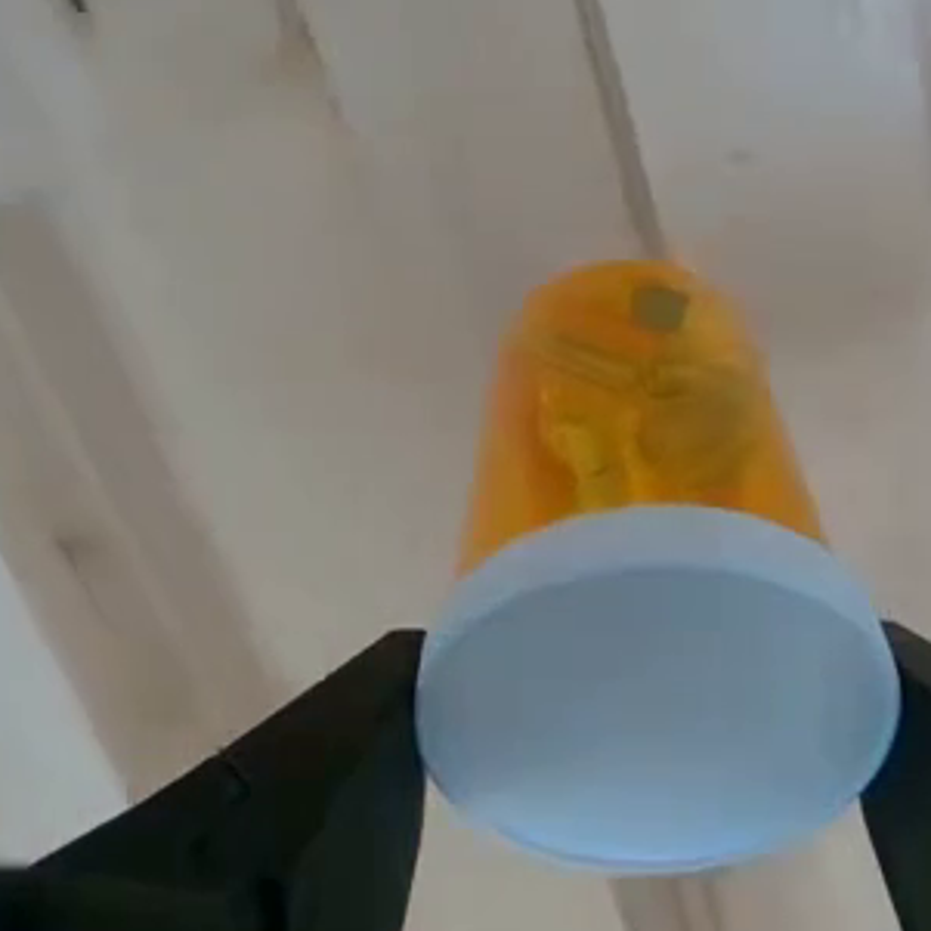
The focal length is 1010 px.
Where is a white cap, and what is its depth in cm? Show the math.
Position in the image: (657, 663)
Opposite edges: (419, 689), (898, 689)
Size in the image = 898 - 419 = 479 px
Actual size ≈ 4.3 cm
Distance = focal length · actual size / size in the image = 1010 · 4.3 / 479 = 9.1 cm
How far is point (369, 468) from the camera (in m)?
0.178
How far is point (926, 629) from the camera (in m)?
0.182
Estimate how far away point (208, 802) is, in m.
0.067
